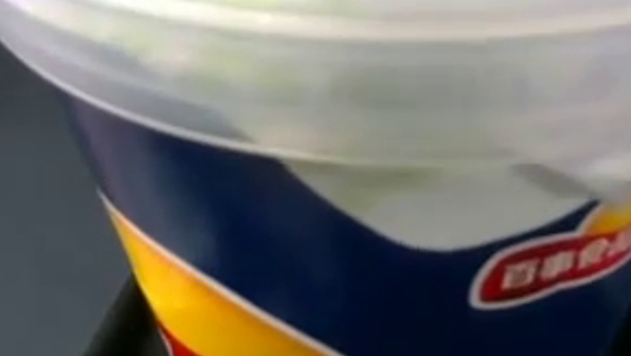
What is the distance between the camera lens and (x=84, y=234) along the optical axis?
0.932 ft

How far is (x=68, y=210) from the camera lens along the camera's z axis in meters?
0.292

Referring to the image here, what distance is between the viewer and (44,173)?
12.05 inches

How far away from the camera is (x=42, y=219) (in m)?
0.289

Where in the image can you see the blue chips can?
(422, 271)
